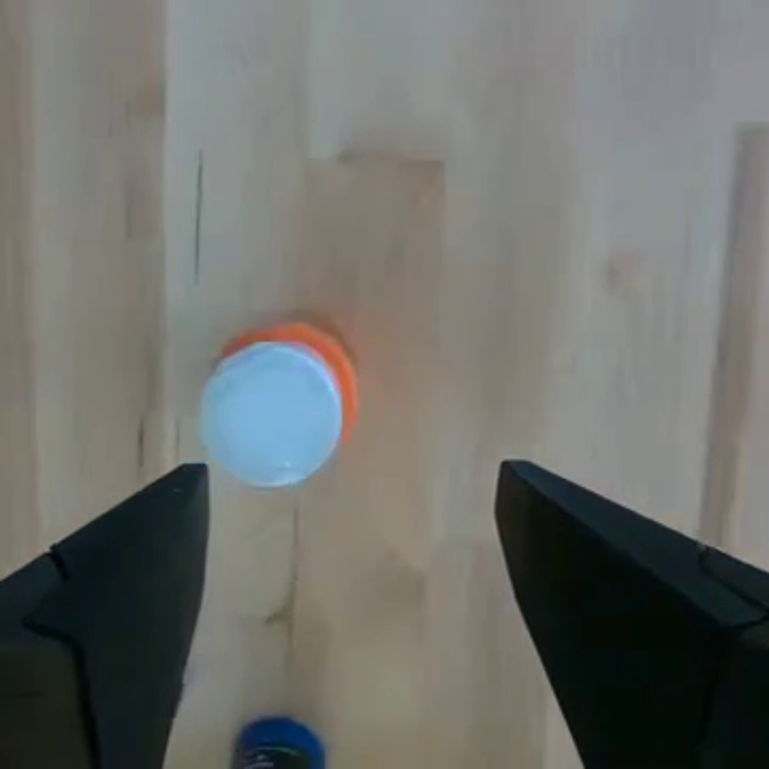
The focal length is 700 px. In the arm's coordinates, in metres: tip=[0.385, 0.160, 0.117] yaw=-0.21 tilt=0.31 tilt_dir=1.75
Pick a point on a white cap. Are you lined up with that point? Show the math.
White cap: at (272, 396)
Spot straight below the gripper: (380, 406)
Gap right in the image: about -0.019 m
Gap up in the image: about 0.013 m
Image right, in the arm's axes = (cos(yaw), sin(yaw)) = (cos(-0.21), sin(-0.21)) = (0.978, -0.208)
Image up, in the arm's axes = (-sin(yaw), cos(yaw)) = (0.208, 0.978)
Move = gap right * image right + gap up * image up = -0.019 * (0.978, -0.208) + 0.013 * (0.208, 0.978) = (-0.016, 0.017) m
Goal = tip + move = (0.385, 0.160) + (-0.016, 0.017) = (0.369, 0.177) m
Length of the move = sqrt((-0.016)^2 + 0.017^2) = 0.023 m
Lined up (within 0.02 m)? 0.023 >= 0.02, so no
